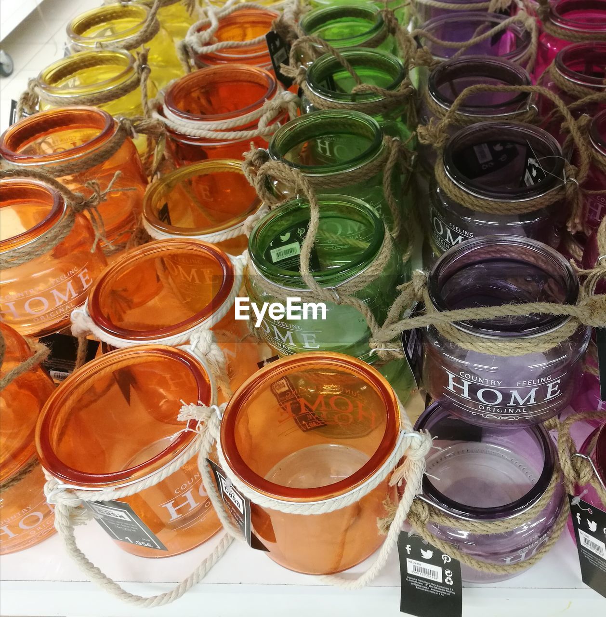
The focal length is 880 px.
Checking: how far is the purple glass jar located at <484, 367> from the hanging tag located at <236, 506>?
148mm
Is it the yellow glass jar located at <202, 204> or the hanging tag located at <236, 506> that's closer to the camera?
the hanging tag
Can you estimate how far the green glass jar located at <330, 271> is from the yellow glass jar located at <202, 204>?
188mm
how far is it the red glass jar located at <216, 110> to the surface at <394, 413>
345mm
